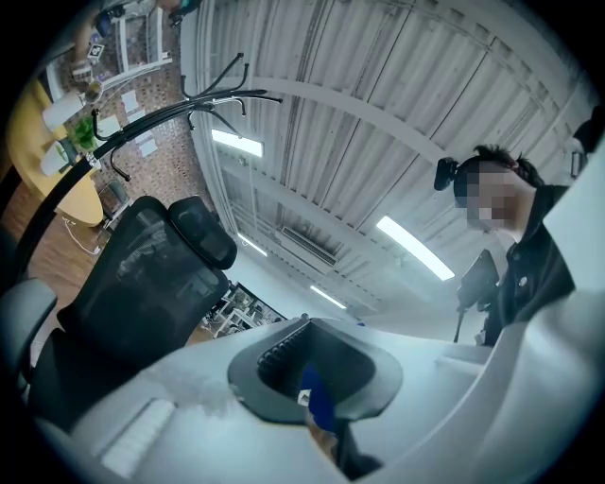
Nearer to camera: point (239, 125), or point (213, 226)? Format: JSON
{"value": "point (213, 226)"}

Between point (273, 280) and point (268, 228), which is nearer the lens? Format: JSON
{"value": "point (268, 228)"}

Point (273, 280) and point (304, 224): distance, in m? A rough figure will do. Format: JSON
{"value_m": 2.2}

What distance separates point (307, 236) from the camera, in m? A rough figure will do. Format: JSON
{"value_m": 3.1}

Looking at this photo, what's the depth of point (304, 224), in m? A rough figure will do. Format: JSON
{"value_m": 2.9}

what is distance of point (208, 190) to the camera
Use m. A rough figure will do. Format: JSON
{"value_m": 2.9}

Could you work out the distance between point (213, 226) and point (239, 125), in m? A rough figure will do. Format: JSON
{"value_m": 2.3}

